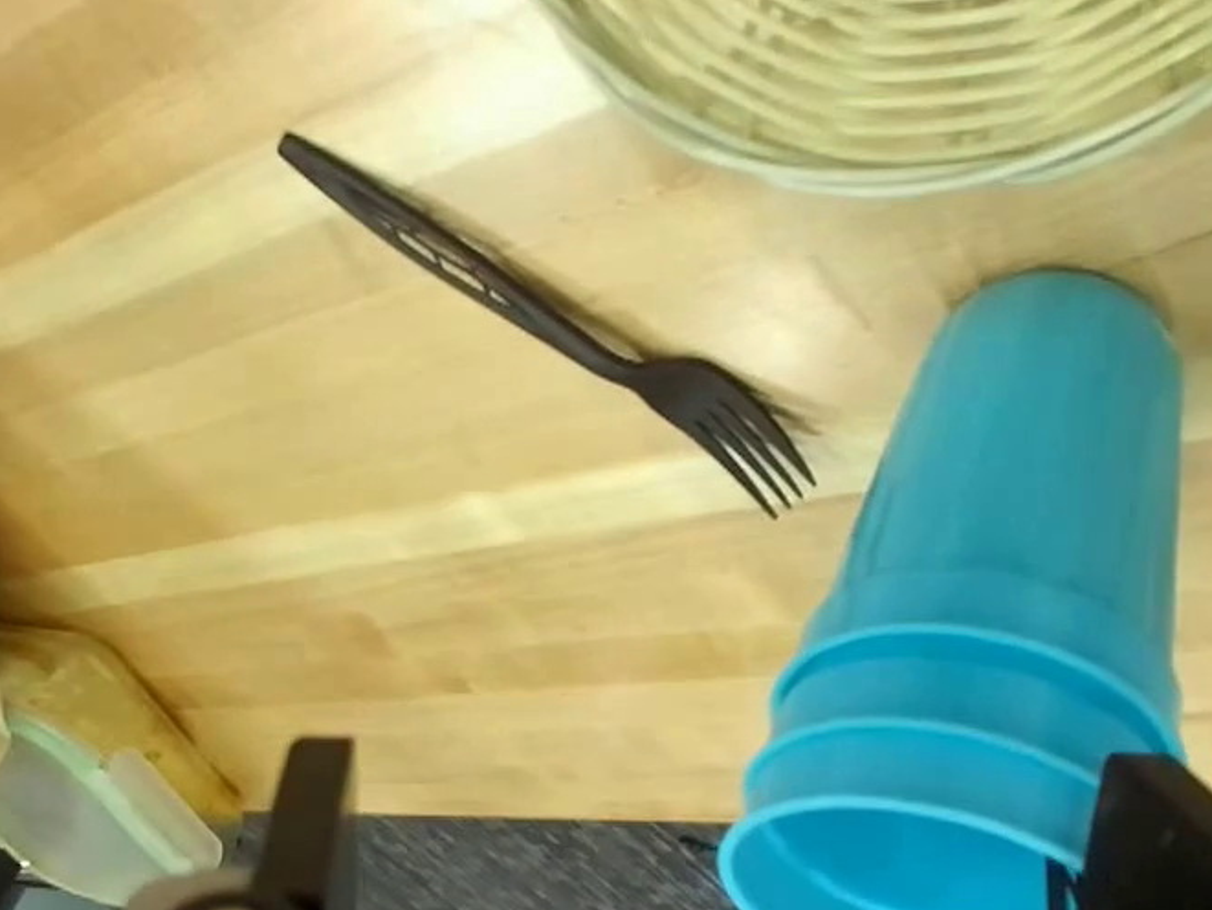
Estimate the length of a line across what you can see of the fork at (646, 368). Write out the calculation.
Real size ≈ 15.3 cm
Endpoints: (358, 165), (813, 487)
Size in pixels = sqrt((813 - 358)^2 + (487 - 165)^2) = 557 px
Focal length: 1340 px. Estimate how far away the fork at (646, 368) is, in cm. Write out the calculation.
Distance from the camera = focal length * real size / size in pixels = 1340 * 15.3 / 557 = 36.8 cm
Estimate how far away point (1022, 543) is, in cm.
24.5
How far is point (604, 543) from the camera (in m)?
0.44
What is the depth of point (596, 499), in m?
0.43
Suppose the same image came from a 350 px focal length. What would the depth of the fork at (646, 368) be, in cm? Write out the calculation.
Distance from the camera = focal length * real size / size in pixels = 350 * 15.3 / 557 = 9.6 cm
